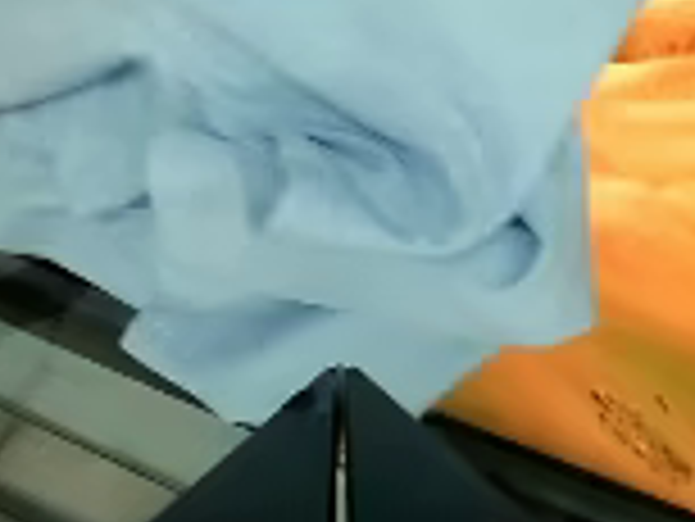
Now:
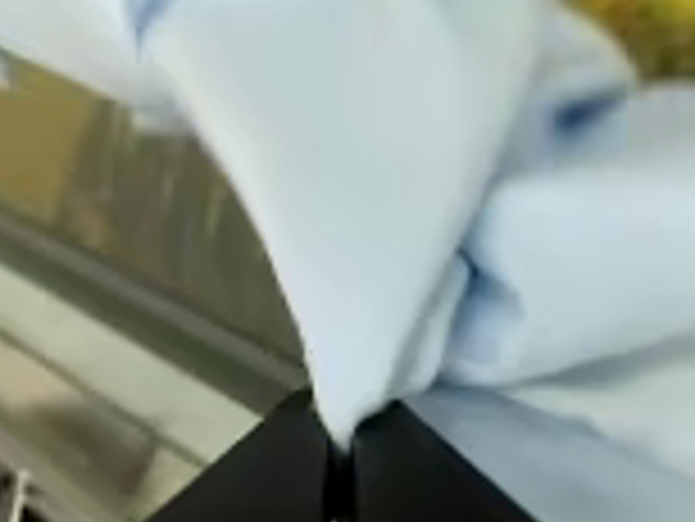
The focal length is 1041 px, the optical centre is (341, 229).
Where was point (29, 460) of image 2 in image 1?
out of view
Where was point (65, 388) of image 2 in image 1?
out of view
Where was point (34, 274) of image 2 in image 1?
out of view
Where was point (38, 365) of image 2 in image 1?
out of view
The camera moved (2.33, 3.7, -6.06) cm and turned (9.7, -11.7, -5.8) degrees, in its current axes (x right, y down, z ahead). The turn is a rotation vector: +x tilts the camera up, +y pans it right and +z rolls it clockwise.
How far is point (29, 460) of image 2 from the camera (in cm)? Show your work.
In image 1: out of view, so can't triangulate
Depth ≈ 61.0 cm
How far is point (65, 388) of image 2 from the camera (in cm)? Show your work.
In image 1: out of view, so can't triangulate
Depth ≈ 61.7 cm
